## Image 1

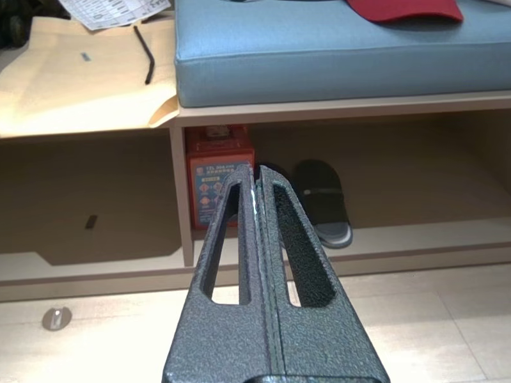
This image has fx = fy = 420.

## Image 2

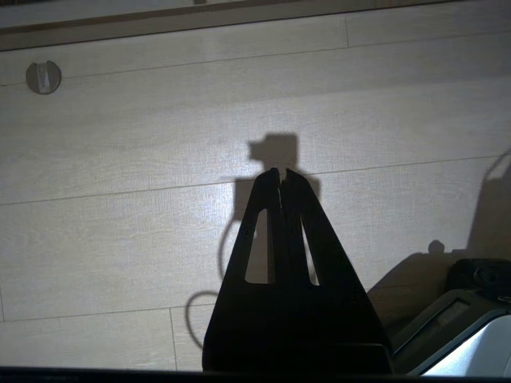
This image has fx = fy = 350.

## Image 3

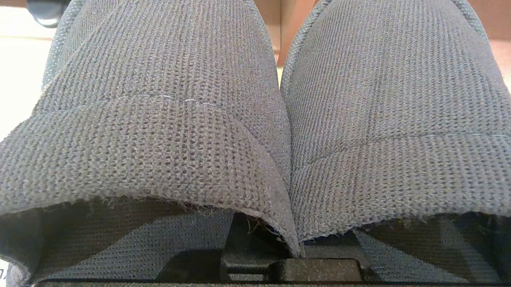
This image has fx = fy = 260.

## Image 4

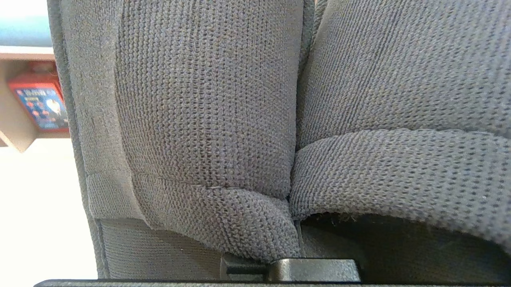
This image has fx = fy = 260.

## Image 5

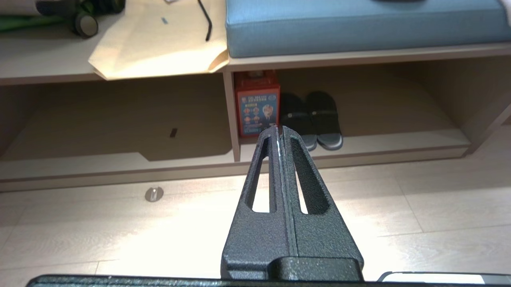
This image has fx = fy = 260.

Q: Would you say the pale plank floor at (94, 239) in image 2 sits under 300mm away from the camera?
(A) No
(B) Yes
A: (A) No
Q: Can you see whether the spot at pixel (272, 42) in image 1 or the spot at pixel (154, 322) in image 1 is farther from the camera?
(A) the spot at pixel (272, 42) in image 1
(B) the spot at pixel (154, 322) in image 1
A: (B) the spot at pixel (154, 322) in image 1
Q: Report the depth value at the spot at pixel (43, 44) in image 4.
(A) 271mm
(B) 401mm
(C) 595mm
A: (C) 595mm
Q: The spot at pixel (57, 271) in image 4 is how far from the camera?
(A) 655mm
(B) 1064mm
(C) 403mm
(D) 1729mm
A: (A) 655mm
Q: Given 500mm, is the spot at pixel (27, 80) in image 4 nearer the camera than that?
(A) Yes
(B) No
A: (B) No
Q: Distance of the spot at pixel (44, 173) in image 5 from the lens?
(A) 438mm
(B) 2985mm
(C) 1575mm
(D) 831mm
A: (D) 831mm
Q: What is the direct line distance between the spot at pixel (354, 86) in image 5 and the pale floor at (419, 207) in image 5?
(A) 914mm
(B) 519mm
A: (B) 519mm
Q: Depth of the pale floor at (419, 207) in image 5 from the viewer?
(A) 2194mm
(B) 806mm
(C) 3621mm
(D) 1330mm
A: (B) 806mm
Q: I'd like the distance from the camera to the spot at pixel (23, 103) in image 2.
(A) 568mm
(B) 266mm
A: (A) 568mm
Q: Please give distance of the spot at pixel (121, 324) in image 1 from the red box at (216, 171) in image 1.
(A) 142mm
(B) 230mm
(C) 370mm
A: (C) 370mm
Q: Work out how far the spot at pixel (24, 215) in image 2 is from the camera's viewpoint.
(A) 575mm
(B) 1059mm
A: (A) 575mm
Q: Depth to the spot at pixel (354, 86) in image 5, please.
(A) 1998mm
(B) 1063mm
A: (B) 1063mm
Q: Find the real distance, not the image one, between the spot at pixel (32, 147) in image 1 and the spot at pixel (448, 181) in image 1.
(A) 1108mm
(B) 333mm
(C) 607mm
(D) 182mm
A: (A) 1108mm
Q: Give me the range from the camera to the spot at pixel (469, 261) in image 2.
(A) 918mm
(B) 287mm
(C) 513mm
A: (C) 513mm
